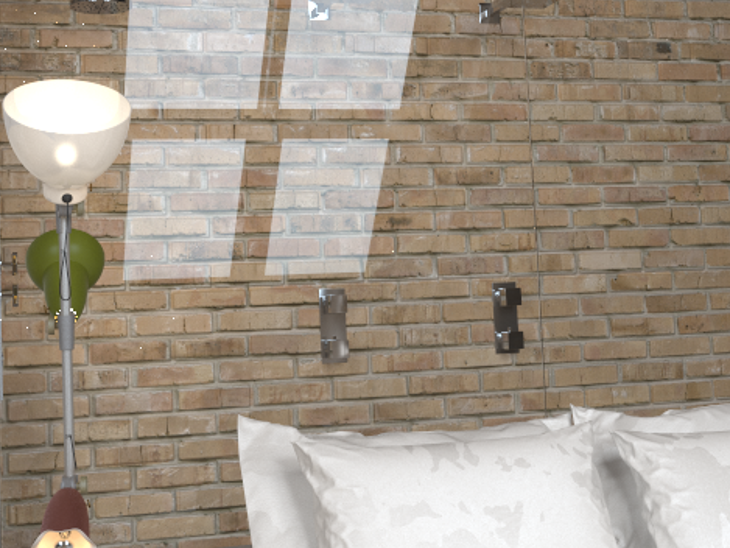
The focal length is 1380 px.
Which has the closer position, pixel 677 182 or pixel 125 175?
pixel 125 175

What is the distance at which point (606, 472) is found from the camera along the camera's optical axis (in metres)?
3.42

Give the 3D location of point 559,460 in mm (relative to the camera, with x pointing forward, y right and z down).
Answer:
(3143, 440, 419)

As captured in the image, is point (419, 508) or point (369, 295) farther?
point (369, 295)

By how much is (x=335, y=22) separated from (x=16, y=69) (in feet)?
2.71

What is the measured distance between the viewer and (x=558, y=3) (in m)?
3.79

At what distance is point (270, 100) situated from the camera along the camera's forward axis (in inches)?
139

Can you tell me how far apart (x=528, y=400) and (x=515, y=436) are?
0.33 meters

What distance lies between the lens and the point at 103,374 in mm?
3389

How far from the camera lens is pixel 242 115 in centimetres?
352

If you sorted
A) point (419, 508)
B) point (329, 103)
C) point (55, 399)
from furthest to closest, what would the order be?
point (329, 103), point (55, 399), point (419, 508)

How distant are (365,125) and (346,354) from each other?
23.6 inches

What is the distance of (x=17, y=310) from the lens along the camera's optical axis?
131 inches

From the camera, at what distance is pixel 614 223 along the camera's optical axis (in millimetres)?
3807

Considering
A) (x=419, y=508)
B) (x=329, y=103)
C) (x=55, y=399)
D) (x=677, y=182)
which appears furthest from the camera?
(x=677, y=182)

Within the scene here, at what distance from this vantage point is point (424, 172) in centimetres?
365

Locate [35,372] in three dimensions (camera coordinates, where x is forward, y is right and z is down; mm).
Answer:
(3344, -792, 236)

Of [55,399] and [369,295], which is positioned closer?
[55,399]

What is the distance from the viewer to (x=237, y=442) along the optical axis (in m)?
3.48

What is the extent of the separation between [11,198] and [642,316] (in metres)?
1.71

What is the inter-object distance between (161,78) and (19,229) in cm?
51

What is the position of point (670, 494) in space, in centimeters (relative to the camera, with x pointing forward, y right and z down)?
(320, 70, 51)

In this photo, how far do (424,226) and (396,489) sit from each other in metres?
0.88
